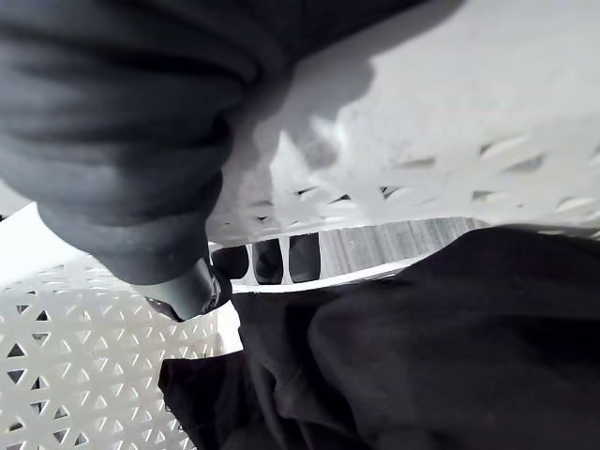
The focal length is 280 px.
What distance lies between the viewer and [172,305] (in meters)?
0.079

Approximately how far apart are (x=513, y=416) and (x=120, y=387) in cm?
21.0

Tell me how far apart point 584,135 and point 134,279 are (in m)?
0.098

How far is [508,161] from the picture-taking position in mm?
60

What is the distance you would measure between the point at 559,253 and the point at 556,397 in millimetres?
45

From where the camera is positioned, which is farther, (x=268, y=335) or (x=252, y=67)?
(x=268, y=335)

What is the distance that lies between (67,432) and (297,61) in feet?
0.717

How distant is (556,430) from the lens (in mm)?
81

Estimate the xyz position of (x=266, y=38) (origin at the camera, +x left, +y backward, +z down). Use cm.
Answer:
(0.4, -4.3, -3.0)

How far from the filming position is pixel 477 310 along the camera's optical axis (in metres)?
0.100

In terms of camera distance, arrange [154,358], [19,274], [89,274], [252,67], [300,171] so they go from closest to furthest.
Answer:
[252,67] → [300,171] → [19,274] → [89,274] → [154,358]

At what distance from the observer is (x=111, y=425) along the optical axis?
0.572ft

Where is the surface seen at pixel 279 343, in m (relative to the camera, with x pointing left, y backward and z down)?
(0.007, -0.139, 0.053)

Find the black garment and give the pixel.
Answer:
(422,347)

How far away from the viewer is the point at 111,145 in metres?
0.041

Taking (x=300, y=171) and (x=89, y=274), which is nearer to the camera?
(x=300, y=171)

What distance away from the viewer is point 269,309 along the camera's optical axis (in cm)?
15.2

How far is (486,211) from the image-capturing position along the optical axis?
81mm
